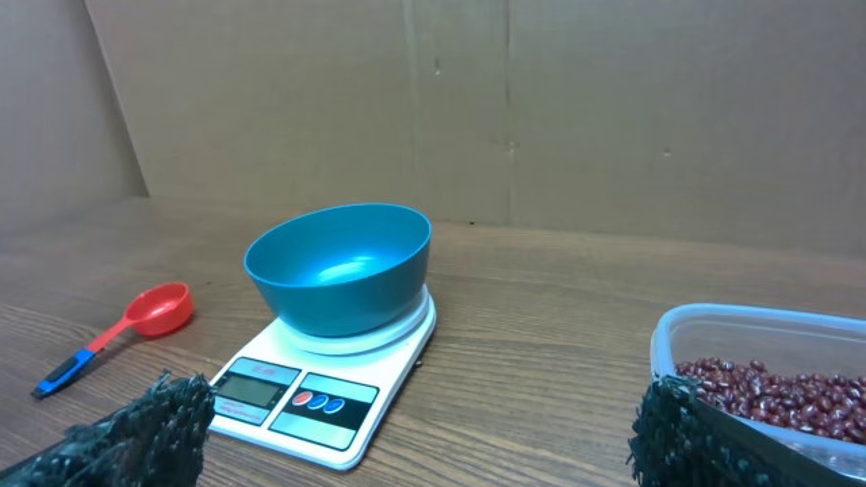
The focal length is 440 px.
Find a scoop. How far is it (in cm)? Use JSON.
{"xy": [157, 313], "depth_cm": 45.5}
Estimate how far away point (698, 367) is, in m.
0.30
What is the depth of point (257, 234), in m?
0.71
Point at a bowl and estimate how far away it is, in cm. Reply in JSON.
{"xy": [334, 264], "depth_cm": 47.0}
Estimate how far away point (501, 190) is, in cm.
63.5
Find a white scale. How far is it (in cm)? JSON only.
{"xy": [307, 387], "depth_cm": 34.6}
